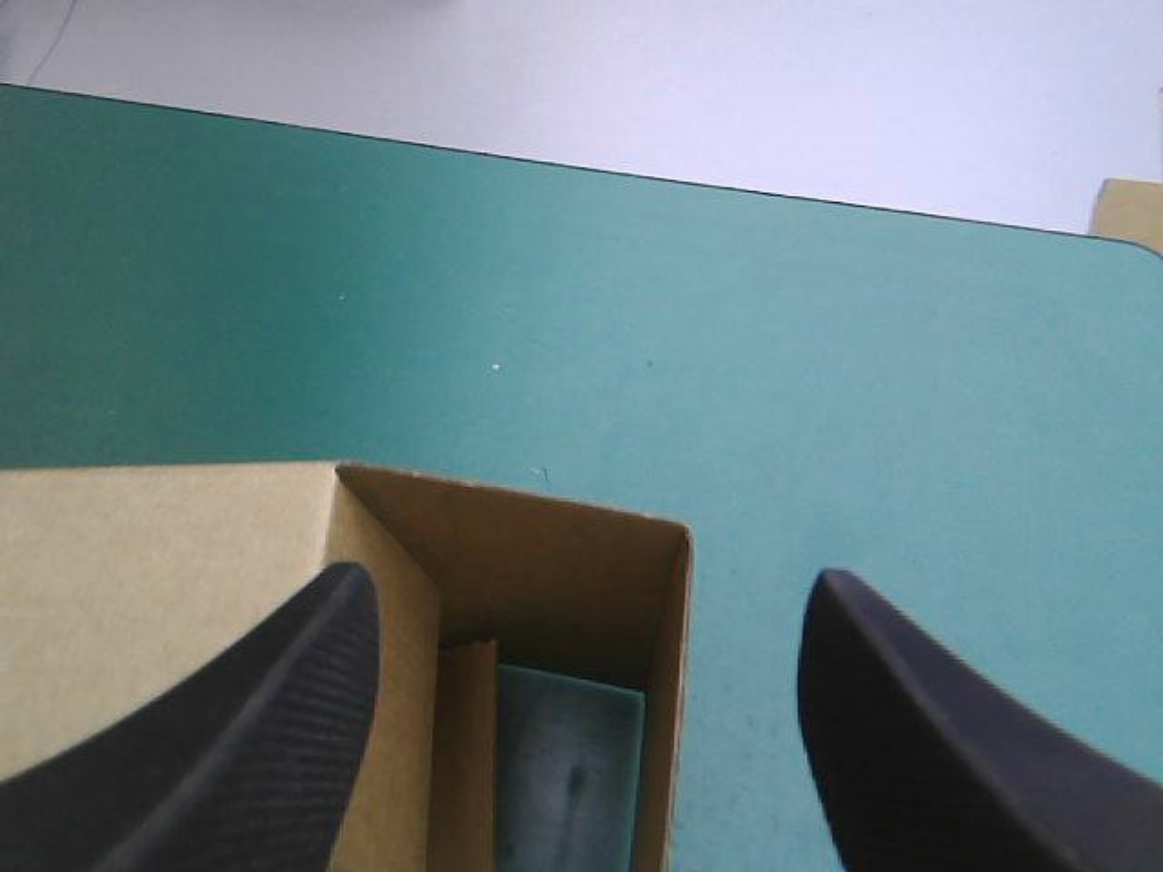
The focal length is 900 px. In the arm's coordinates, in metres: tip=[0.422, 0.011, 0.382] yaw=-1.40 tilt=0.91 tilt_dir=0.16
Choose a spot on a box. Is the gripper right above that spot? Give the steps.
Box: at (578, 589)
Going straight down, the gripper lands at: (565, 844)
Error right in the image ≈ 0.002 m
Error up in the image ≈ 0.072 m
Image right, in the arm's axes = (cos(yaw), sin(yaw)) = (cos(-1.40), sin(-1.40)) = (0.170, -0.985)
Image up, in the arm's axes = (-sin(yaw), cos(yaw)) = (0.985, 0.170)
Move = error right × image right + error up × image up = 0.002 × (0.170, -0.985) + 0.072 × (0.985, 0.170) = (0.071, 0.010) m
Goal = tip + move = (0.422, 0.011) + (0.071, 0.010) = (0.493, 0.021) m
Distance to move = √(0.071² + 0.010²) = 0.072 m
Lined up (within 0.02 m)? 0.072 ≥ 0.02, so no
